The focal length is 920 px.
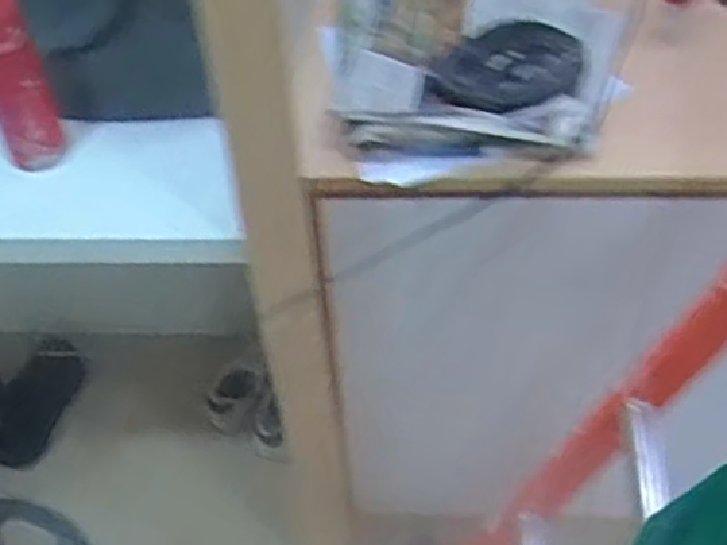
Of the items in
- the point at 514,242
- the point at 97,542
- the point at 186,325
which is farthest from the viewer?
the point at 186,325

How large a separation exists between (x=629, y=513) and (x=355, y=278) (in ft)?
2.40

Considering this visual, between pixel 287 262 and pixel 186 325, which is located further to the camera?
pixel 186 325

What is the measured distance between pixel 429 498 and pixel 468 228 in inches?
22.47

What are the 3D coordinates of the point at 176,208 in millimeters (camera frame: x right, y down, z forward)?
(-205, -70, 1018)

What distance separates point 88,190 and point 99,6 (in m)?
0.23

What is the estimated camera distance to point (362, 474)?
1.33m

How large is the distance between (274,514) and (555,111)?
2.999 feet

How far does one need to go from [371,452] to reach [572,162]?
0.55m

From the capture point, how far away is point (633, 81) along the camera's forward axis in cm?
99.0

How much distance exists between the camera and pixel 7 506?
1563 mm

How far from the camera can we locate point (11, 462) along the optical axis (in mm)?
1585

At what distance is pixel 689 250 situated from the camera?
36.66 inches

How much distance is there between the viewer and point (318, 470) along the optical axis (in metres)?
1.34

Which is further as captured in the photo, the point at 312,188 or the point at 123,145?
the point at 123,145

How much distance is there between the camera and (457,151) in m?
0.94

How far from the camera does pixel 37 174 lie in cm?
103.8

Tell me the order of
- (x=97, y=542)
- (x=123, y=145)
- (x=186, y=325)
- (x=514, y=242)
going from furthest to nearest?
(x=186, y=325), (x=97, y=542), (x=123, y=145), (x=514, y=242)

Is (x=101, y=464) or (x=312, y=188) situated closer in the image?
(x=312, y=188)

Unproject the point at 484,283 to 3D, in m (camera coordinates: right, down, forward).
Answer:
(0.127, 0.012, 0.967)

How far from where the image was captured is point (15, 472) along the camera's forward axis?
1.58 m

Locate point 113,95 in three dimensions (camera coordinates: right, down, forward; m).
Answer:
(-0.318, -0.225, 1.191)

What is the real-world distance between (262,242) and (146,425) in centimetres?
73.7
